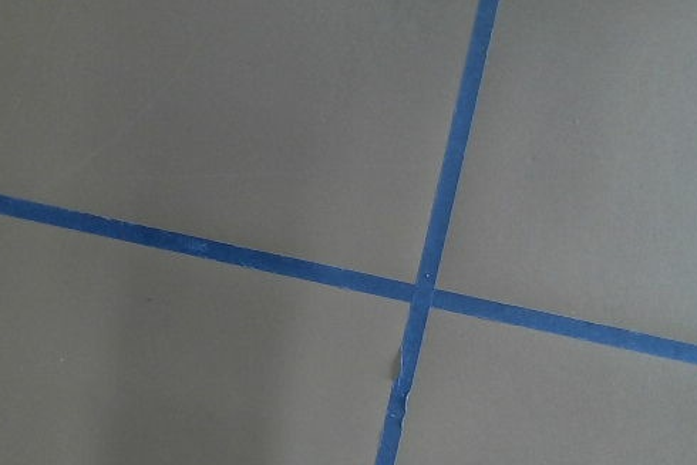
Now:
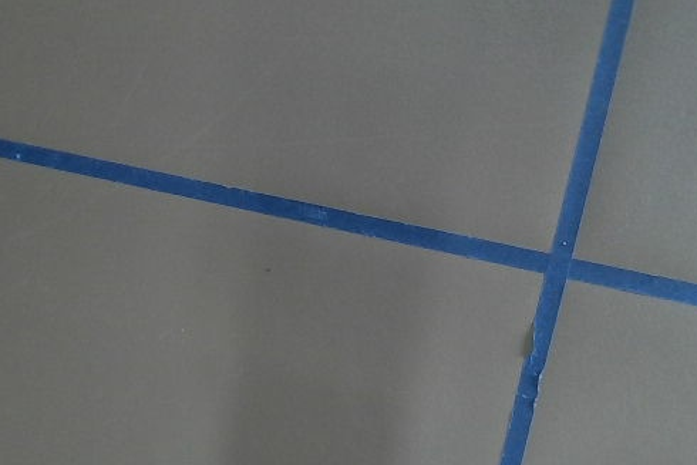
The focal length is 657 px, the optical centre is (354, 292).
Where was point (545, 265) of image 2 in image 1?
[411, 294]
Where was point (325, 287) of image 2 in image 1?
[205, 317]
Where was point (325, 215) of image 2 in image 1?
[204, 247]
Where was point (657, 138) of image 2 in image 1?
[507, 182]
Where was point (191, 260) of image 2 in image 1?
[70, 291]
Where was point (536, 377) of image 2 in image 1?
[404, 398]
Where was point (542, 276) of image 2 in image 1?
[408, 305]
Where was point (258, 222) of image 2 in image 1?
[138, 253]
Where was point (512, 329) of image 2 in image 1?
[382, 354]
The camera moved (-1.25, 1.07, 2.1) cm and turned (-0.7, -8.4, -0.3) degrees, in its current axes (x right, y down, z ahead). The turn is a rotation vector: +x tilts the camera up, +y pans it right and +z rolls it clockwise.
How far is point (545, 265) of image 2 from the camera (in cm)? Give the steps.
In image 1: (411, 294)
Lens distortion: small
Without the rotation = (411, 294) rotated by (0.7, 8.4, 0.3) degrees = (510, 286)
Disparity in x = 510 - 545 = -35 px
Pixels from centre = 510 - 354 = 156 px
Depth = (focal length * move right - pixels from centre * move ahead) / disparity = (657 * (-1.25) - 156 * 2.1) / (-35) = (-821.25 - 327.6) / (-35) = -1148.85 / (-35) = 32.8 cm
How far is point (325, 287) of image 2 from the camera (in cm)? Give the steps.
In image 1: (205, 317)
Lens distortion: small
Without the rotation = (205, 317) rotated by (0.7, 8.4, 0.3) degrees = (304, 308)
Disparity in x = 304 - 325 = -21 px
Pixels from centre = 304 - 354 = -50 px
Depth = (focal length * move right - pixels from centre * move ahead) / disparity = (657 * (-1.25) - (-50) * 2.1) / (-21) = (-821.25 - (-105)) / (-21) = -716.25 / (-21) = 34.1 cm
